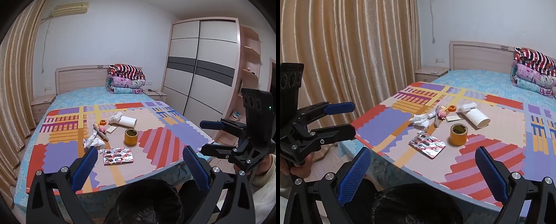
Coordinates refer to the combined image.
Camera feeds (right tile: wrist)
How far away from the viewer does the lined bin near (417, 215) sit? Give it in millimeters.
370 millimeters.

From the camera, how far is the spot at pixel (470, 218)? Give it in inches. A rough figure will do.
13 inches.

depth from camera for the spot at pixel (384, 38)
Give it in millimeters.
1557 millimeters.

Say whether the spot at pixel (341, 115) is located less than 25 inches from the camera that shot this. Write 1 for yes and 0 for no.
0

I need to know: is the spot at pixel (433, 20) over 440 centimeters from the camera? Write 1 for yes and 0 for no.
0

